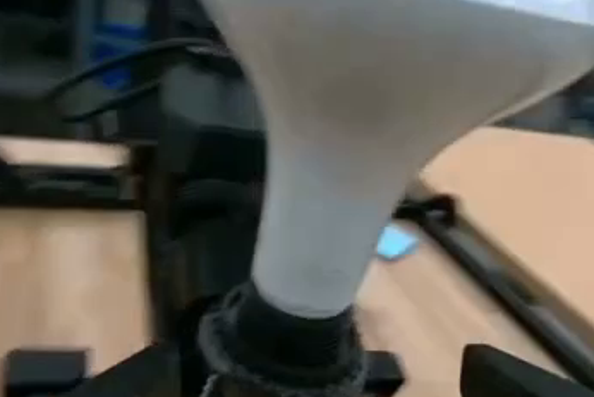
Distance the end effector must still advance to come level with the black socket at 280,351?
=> 5.6 cm.
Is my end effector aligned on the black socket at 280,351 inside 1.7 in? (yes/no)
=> Yes.
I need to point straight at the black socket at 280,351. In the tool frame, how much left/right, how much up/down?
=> 0.7 cm left, 3.1 cm down.
